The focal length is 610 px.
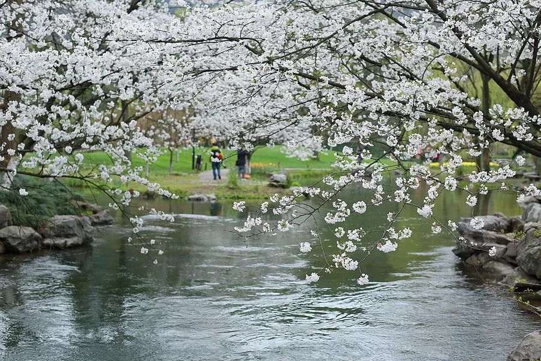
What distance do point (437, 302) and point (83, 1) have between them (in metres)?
9.82

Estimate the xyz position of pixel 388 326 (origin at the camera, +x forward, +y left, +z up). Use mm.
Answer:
(8320, -1605, -1991)

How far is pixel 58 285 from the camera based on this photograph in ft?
33.3

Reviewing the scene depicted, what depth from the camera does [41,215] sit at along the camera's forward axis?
541 inches

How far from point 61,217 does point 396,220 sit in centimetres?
982

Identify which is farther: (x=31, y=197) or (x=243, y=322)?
(x=31, y=197)

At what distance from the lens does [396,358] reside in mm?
7109

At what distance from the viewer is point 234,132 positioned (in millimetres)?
8711

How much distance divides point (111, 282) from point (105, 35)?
5.30 metres

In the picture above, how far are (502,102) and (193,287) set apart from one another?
105ft

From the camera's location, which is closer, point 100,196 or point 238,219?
point 238,219

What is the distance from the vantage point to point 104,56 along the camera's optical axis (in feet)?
29.8

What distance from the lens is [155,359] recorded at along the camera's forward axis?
6.95 m

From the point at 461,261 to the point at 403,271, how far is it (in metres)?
1.66

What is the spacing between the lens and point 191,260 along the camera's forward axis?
40.9 ft

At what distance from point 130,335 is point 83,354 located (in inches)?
32.7

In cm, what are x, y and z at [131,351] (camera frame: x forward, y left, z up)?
(723, 164, -202)

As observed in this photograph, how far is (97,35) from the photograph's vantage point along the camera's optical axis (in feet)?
30.9

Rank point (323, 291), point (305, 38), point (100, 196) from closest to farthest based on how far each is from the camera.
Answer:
point (305, 38) → point (323, 291) → point (100, 196)

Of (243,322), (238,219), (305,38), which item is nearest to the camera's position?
(305,38)

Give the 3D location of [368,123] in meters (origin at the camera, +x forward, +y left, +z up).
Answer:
(6.11, -0.99, 0.58)

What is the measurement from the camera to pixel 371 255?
531 inches
